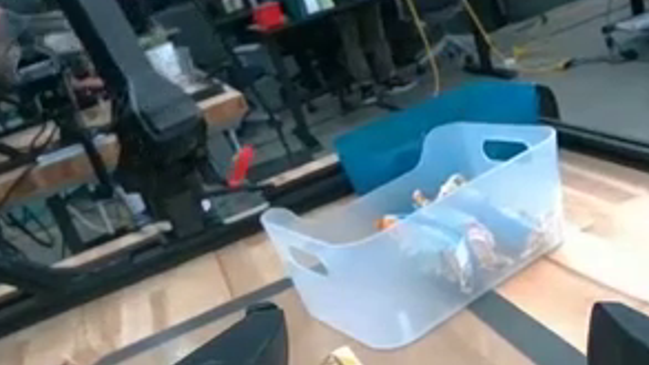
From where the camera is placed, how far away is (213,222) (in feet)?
2.529

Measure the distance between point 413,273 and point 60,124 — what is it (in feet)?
5.039

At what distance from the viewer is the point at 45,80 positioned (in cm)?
156.2

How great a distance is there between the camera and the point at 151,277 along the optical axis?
2.450 feet

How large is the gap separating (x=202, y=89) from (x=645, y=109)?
221.5 centimetres

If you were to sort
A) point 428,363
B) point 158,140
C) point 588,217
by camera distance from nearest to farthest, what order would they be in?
point 428,363
point 588,217
point 158,140

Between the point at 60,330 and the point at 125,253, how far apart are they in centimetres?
12.7

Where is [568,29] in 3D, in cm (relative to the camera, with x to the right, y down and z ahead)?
(183.5, -114.5, 532.8)

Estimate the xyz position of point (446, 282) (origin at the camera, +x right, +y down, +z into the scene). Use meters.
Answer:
(0.080, 0.065, 0.463)

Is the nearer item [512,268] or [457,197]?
[457,197]

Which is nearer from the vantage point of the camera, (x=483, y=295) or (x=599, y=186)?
(x=483, y=295)

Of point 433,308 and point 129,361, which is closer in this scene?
point 433,308

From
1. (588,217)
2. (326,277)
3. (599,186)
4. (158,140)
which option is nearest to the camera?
(326,277)

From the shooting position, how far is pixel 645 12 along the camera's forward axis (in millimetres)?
4526

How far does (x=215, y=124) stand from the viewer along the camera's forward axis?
1733 mm

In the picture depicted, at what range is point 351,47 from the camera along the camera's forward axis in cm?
456.8

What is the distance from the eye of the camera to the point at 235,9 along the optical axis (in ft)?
14.160

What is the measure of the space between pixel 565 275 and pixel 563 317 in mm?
53

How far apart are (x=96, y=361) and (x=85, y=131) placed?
121.1 cm

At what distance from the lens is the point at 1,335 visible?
727 millimetres

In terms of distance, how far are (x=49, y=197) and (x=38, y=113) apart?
8.48 inches

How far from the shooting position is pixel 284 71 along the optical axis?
4287 mm

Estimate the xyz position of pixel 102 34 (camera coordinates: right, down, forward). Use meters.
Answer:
(-0.208, -0.140, 0.712)
